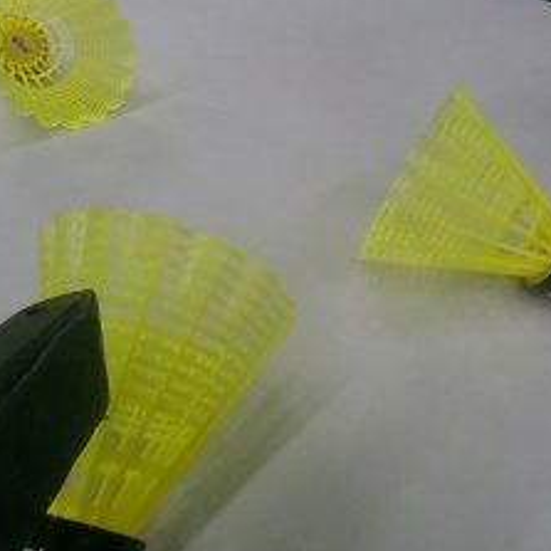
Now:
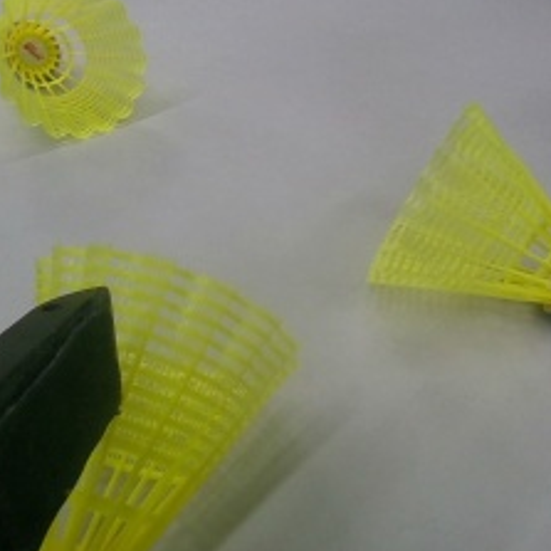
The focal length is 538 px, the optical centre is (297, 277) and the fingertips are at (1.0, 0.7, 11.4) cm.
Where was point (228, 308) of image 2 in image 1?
[228, 263]
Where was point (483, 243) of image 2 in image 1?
[469, 217]
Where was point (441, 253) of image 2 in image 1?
[430, 227]
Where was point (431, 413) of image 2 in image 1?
[423, 382]
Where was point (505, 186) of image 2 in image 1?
[490, 163]
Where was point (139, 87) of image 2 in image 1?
[129, 79]
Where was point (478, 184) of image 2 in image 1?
[465, 160]
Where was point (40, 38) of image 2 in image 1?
[28, 31]
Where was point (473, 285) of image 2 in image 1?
[460, 259]
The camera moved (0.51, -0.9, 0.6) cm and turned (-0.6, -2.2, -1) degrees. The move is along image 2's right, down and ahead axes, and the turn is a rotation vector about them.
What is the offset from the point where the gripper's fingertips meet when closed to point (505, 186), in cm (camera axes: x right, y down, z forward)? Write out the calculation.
In image 1: (490, 163)
Lens distortion: small
With the camera's turn undone = (490, 163) rotated by (0.6, 2.2, 1) degrees = (516, 159)
Disparity in y = 159 - 186 = -27 px
Pixels from centre = 159 - 277 = -118 px
Depth = (focal length * move down - pixels from centre * move ahead) / disparity = (538 * (-0.9) - (-118) * 0.6) / (-27) = (-484.2 - (-70.8)) / (-27) = -413.4 / (-27) = 15.3 cm
Right of the camera = (x - centre x) * depth / focal length = (505 - 297) * 15.3 / 538 = 5.9 cm
Down from the camera = (y - centre y) * depth / focal length = (186 - 277) * 15.3 / 538 = -2.6 cm
From the fingertips = (right, down, depth) - fingertips = (5.9, -2.6, 15.3) - (1.0, 0.7, 11.4) = (4.9, -3.3, 3.9) cm
Would the fingertips close on that exact spot? no
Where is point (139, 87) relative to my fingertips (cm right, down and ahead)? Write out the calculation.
In image 1: (129, 79)
Lens distortion: small
With the camera's turn undone = (129, 79) rotated by (0.6, 2.2, 1) degrees = (154, 72)
Disparity in x = 154 - 139 = 15 px
Pixels from centre = 154 - 297 = -143 px
Depth = (focal length * move right - pixels from centre * move ahead) / disparity = (538 * 0.51 - (-143) * 0.6) / 15 = (274.38 - (-85.8)) / 15 = 360.18 / 15 = 24.0 cm
Right of the camera = (x - centre x) * depth / focal length = (139 - 297) * 24.0 / 538 = -7.0 cm
Down from the camera = (y - centre y) * depth / focal length = (87 - 277) * 24.0 / 538 = -8.5 cm
From the fingertips = (right, down, depth) - fingertips = (-7.0, -8.5, 24.0) - (1.0, 0.7, 11.4) = (-8.0, -9.2, 12.6) cm
Would the fingertips close on that exact spot? no
